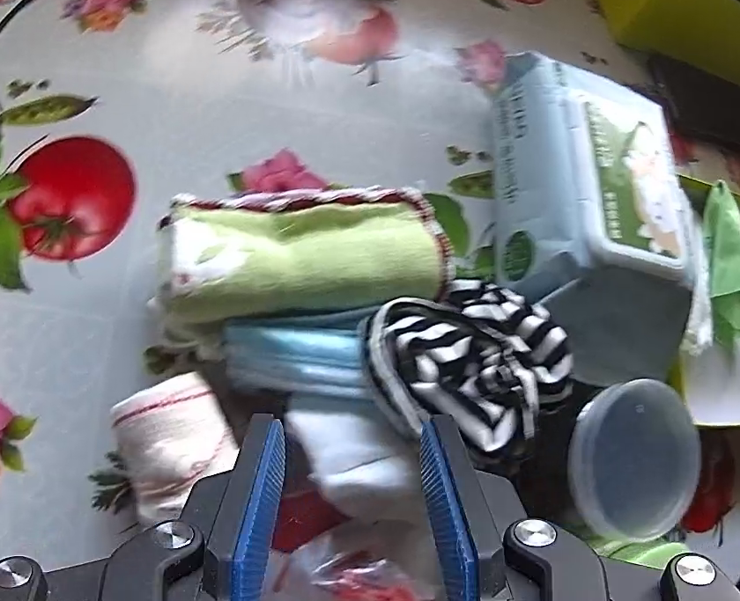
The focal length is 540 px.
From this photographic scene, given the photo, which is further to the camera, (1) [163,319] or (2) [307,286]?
(1) [163,319]

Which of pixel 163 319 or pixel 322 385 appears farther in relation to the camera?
pixel 163 319

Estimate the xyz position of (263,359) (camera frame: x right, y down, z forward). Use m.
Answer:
(-0.040, 0.022, 0.202)

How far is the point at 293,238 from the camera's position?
0.706 ft

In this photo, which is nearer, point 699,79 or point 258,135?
point 258,135

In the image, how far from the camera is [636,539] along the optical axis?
190 mm

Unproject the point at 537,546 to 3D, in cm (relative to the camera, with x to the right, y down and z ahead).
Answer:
(2.7, 3.9, 7.7)

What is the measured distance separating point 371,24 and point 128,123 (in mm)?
160

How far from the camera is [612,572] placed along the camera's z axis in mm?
74

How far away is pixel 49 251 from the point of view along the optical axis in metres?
0.219

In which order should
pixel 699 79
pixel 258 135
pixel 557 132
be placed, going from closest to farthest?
pixel 557 132
pixel 258 135
pixel 699 79

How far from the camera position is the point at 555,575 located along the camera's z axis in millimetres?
70

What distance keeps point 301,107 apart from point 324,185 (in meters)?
0.048

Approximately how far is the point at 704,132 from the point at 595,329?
0.253 meters

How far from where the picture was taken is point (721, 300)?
29.2 centimetres

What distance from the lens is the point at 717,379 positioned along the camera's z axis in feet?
0.969

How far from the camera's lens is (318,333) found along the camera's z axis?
0.204 metres

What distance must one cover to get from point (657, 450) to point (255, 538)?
7.48 inches

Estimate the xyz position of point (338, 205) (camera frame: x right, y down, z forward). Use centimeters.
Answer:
(-1.3, -3.9, 22.1)

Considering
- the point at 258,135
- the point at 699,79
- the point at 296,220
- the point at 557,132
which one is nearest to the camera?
the point at 296,220

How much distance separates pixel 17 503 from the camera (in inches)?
7.29

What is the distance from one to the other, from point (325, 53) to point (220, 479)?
26.0cm

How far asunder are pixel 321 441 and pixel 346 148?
0.501 ft
